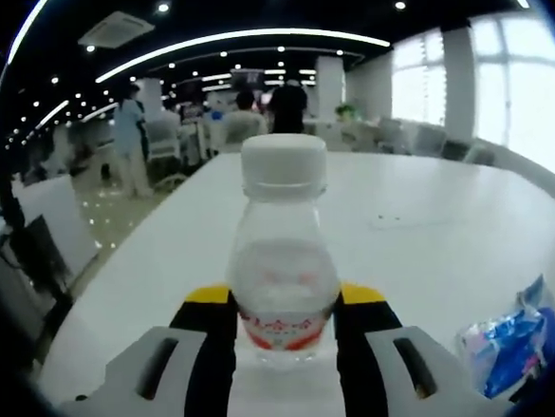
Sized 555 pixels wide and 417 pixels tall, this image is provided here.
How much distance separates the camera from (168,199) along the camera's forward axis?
0.45 metres

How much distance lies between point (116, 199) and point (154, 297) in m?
3.38

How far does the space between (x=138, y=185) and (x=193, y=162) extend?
991mm

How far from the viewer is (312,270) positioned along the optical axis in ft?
0.26

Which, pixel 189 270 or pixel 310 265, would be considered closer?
pixel 310 265

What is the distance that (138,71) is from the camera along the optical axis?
10.907 feet

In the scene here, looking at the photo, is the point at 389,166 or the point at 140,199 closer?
the point at 389,166

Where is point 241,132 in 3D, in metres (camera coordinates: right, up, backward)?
(-0.372, 0.771, -1.936)

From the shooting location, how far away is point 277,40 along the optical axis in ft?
11.63

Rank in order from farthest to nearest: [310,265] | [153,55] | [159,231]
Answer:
[153,55], [159,231], [310,265]

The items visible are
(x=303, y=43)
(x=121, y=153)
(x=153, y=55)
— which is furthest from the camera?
(x=303, y=43)

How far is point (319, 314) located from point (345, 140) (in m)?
3.21

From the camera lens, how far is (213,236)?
0.31 m

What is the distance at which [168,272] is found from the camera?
23.3cm

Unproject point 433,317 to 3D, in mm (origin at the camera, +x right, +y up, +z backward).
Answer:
(168, -123, -146)

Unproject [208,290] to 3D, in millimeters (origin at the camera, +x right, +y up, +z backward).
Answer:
(-36, -42, -94)

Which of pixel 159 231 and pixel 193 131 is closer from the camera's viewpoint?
pixel 159 231

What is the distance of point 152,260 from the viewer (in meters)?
0.25

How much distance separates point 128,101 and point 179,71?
10.836 ft

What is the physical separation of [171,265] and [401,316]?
29.2cm

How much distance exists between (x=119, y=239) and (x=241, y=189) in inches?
79.37

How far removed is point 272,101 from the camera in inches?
86.07

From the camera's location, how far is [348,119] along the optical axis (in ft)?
9.26
